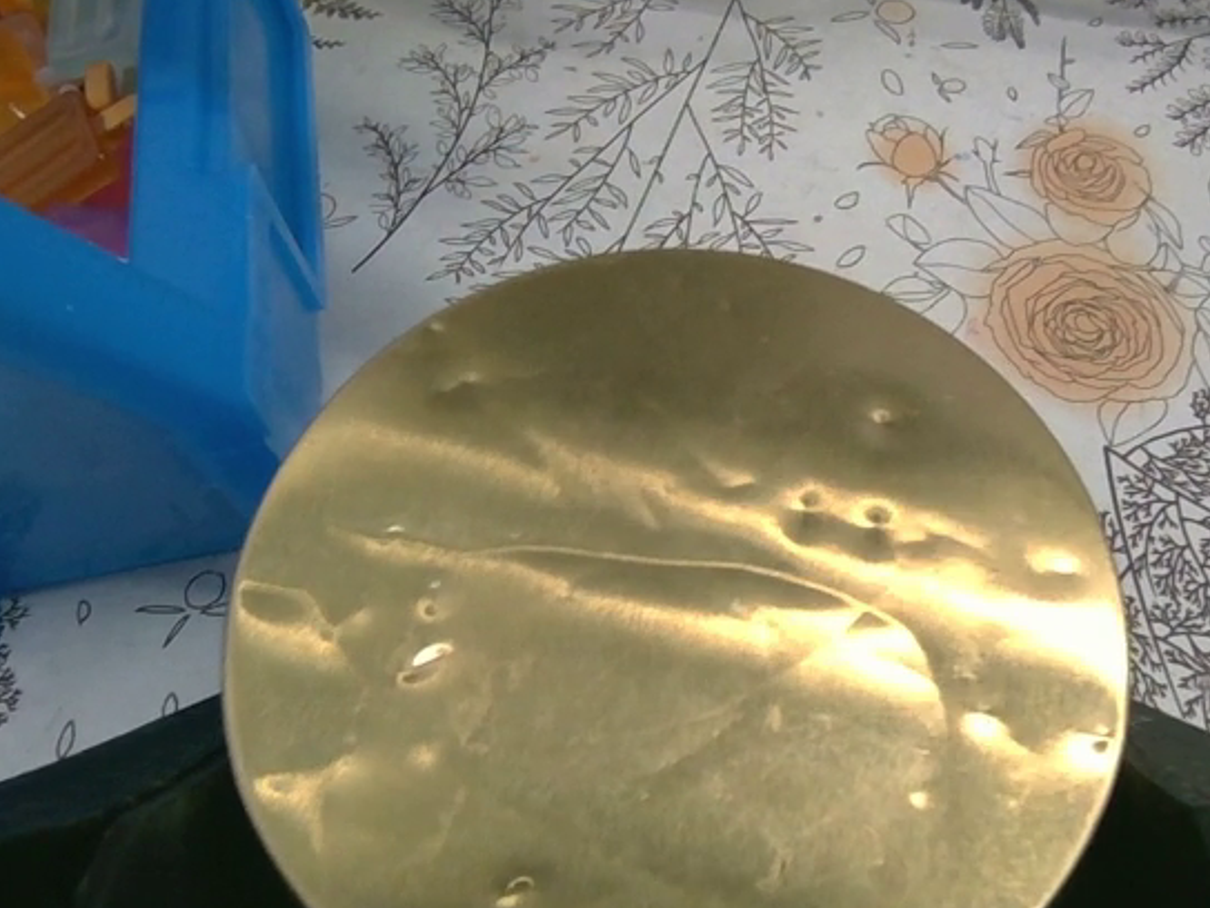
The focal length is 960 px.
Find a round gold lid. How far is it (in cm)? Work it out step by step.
Position in the image: (679, 650)
Edge pixels: (230, 645), (1124, 645)
Size in pixels = 1124 - 230 = 894 px
Real size ~ 7.9 cm
Depth = focal length * real size / size in pixels = 960 * 7.9 / 894 = 8.5 cm
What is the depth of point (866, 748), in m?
0.079
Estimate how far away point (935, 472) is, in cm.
9.2
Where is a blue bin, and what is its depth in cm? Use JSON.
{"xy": [32, 403], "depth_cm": 11.0}
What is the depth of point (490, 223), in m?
0.197
